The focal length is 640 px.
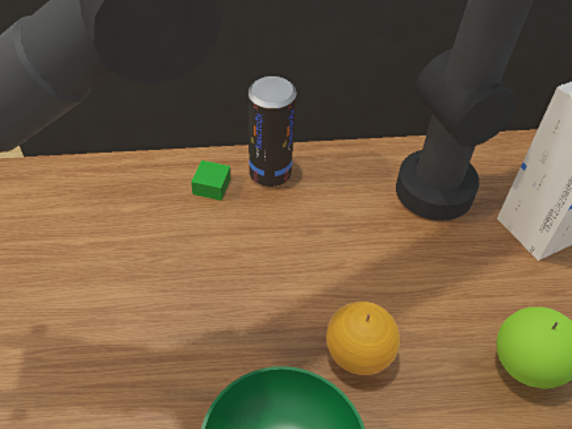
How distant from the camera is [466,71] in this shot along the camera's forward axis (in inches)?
24.47

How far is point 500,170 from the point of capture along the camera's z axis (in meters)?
0.815

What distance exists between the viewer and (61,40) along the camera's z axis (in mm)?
346

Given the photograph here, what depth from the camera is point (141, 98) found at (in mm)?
1175

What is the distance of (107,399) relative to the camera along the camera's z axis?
23.64 inches

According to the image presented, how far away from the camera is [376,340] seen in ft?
1.926

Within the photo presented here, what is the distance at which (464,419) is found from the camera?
23.86 inches

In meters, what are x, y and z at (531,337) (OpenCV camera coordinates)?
(0.221, 0.111, 0.590)

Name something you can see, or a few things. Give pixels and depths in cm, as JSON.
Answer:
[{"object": "block", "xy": [211, 180], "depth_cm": 75.6}, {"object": "can", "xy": [271, 130], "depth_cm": 70.7}]

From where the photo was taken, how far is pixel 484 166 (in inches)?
32.24

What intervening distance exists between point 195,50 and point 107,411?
1.274ft

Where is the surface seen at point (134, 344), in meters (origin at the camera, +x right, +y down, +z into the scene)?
(-0.154, 0.132, 0.639)
